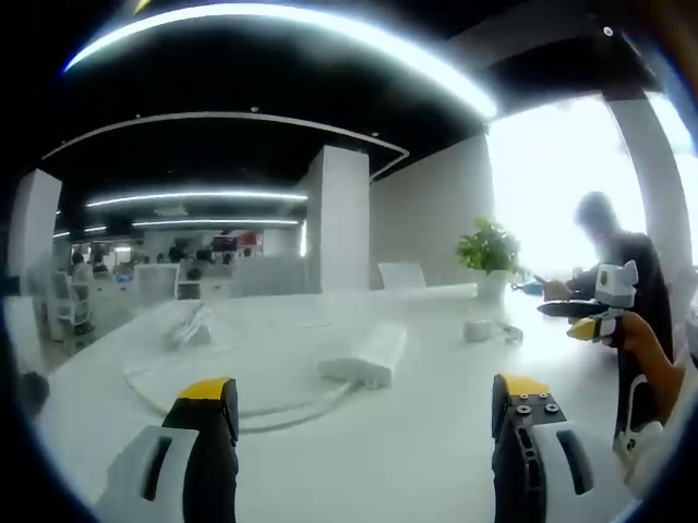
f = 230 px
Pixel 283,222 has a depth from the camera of 435.4 cm.
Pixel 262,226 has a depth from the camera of 418.6 cm.
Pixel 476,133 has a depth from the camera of 201.2 cm.
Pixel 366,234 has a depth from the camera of 325.9 cm.
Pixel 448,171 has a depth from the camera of 245.0 cm.
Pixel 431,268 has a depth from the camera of 275.1 cm.
